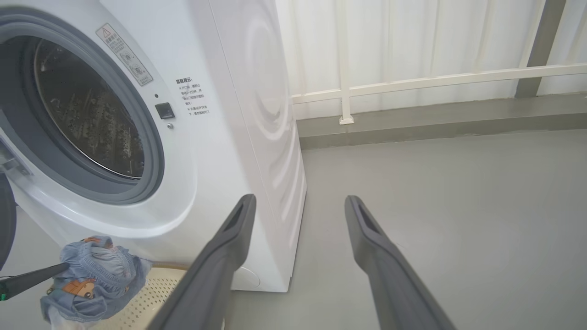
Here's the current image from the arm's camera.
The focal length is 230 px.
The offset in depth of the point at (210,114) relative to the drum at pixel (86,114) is -23.3 centimetres.
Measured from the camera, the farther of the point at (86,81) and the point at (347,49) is the point at (347,49).
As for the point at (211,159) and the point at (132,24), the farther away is the point at (211,159).
